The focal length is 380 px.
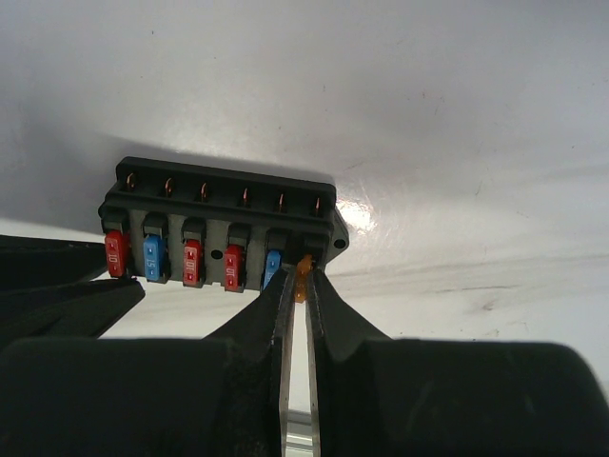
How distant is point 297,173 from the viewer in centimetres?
16.2

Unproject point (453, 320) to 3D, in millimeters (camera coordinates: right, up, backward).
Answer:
(83, -50, -211)

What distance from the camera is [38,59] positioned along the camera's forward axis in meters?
0.138

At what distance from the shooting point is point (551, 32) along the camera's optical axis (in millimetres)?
130

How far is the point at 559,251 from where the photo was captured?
183mm

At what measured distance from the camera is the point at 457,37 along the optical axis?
13.1 cm

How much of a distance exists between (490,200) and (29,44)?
0.194m

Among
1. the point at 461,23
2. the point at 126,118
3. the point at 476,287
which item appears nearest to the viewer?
the point at 461,23

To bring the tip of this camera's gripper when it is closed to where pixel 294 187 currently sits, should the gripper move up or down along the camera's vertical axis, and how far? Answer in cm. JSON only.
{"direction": "up", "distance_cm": 3.6}

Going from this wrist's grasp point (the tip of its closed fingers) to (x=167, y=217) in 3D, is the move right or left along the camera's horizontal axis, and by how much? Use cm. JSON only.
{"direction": "left", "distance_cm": 4.8}

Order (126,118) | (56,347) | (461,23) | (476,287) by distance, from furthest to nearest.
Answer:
(476,287), (126,118), (461,23), (56,347)

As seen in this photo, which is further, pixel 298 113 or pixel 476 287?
pixel 476 287

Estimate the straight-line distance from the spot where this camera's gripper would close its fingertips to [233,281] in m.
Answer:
0.024

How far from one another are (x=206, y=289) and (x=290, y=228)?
81 millimetres

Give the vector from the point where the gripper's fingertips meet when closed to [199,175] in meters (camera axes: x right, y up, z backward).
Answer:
(-0.038, 0.041, -0.003)

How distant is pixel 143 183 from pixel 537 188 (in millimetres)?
169

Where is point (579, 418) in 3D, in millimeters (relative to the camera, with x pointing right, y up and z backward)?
(22, -15, -31)

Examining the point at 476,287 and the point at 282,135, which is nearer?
the point at 282,135

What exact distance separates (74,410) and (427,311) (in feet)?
0.653

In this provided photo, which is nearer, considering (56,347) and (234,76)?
(56,347)

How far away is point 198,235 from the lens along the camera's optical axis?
14.1cm

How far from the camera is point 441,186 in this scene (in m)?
0.164

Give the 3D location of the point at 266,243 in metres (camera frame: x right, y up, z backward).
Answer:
(-0.016, -0.005, -0.146)

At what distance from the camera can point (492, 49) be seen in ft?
0.436

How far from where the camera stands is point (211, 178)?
6.00 inches

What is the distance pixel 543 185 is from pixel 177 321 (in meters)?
0.201
